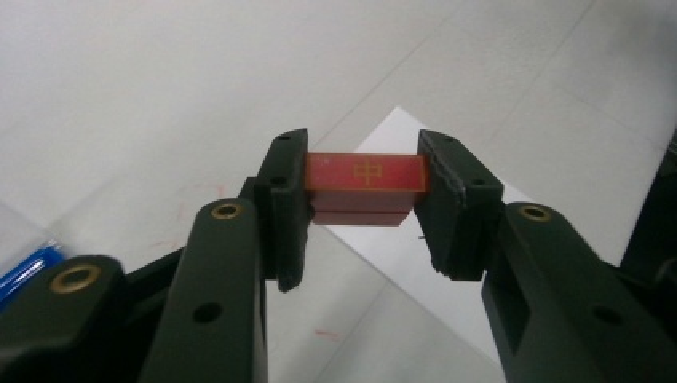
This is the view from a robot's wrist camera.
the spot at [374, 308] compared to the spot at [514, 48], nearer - the spot at [374, 308]
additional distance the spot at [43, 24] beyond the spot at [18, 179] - 0.05 m
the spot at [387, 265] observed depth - 0.20 m
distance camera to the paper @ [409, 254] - 0.21 m
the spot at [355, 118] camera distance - 0.25 m
